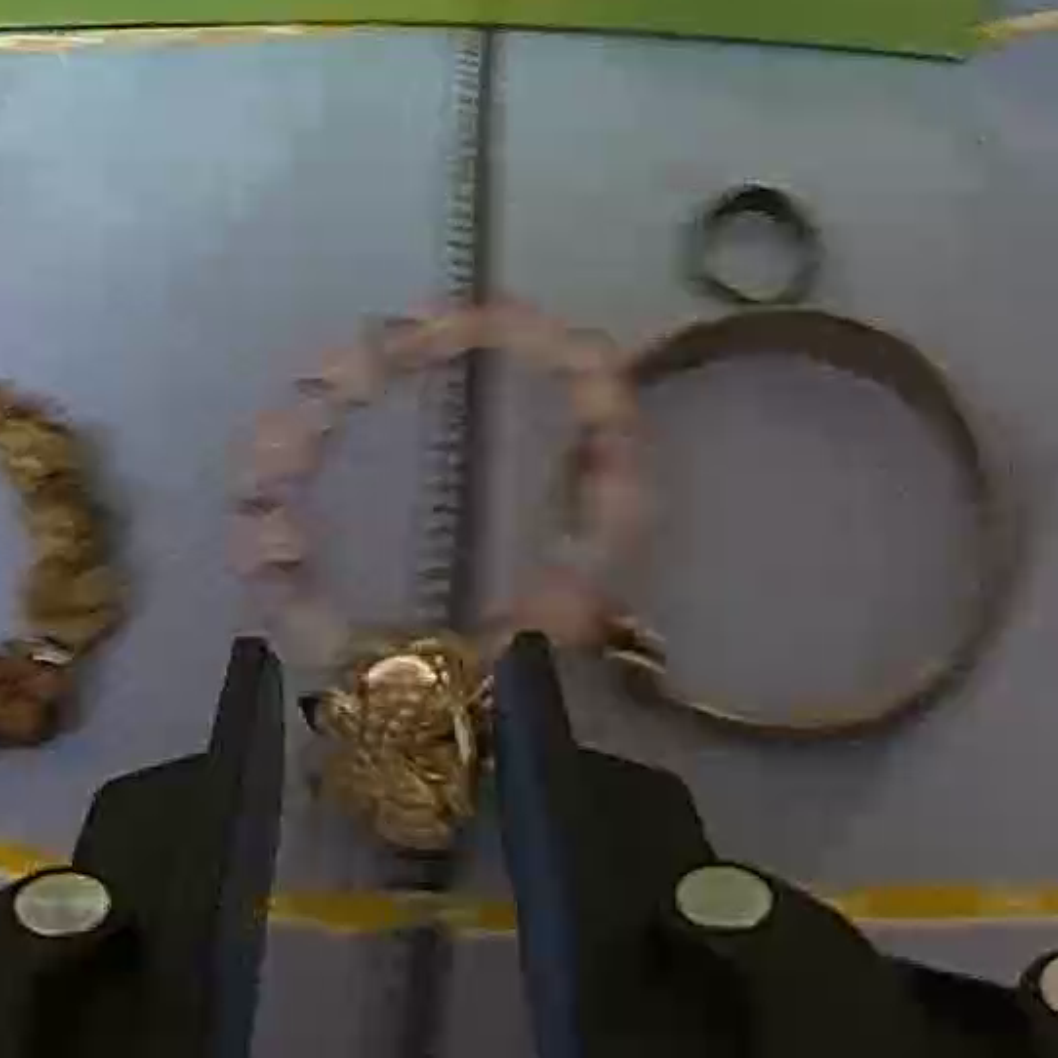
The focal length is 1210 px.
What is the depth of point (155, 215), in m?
0.20
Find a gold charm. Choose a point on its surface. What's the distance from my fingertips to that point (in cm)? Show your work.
Where the fingertips would meet: at (407, 701), depth ≈ 12.9 cm
Gold charm: at (399, 723), depth ≈ 12.7 cm
Ahead = object depth - fingertip depth = 12.7 - 12.9 = -0.2 cm
Right of the fingertips ≈ -0.1 cm
Down from the fingertips ≈ 0.2 cm
Distance = √(ahead² + right² + down²) = √((-0.2)² + (-0.1)² + 0.2²) = 0.3 cm
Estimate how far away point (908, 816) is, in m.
0.12
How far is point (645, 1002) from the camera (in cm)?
7.1
